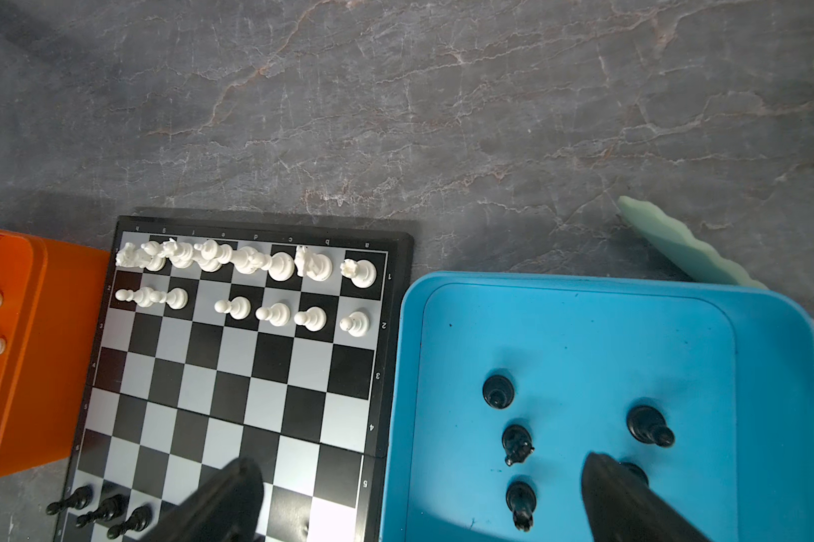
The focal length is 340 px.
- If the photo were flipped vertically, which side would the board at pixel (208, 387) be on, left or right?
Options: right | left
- left
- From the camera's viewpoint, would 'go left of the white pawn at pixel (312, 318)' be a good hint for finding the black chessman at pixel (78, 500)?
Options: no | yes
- yes
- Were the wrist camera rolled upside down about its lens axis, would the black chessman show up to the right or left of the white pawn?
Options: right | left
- right
